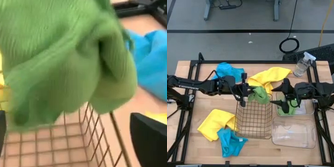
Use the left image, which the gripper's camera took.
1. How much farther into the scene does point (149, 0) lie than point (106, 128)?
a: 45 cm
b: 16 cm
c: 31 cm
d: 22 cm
c
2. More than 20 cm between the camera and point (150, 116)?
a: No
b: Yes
b
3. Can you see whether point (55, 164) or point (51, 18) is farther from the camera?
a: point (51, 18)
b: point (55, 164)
b
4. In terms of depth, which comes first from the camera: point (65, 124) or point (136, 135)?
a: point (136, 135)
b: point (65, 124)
a
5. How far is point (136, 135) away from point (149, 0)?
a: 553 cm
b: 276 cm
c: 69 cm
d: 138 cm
c
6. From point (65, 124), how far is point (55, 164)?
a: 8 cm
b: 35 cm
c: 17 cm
a
